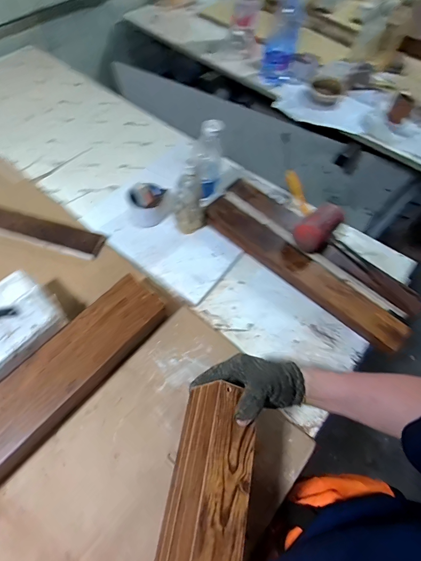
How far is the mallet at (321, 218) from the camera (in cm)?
73.7
